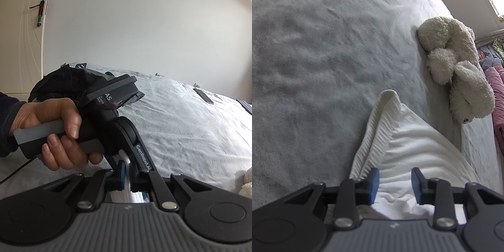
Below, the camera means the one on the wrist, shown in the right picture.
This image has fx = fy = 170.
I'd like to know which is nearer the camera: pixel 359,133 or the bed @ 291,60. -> The bed @ 291,60 is closer.
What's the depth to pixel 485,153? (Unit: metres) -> It's 0.564 metres away.
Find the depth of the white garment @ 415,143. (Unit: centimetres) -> I'd say 20.4 centimetres.
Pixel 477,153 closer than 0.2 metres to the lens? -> No.
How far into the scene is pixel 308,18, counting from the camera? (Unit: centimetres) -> About 15.2 centimetres.
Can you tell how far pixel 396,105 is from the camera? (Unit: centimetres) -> 19.1 centimetres or so.
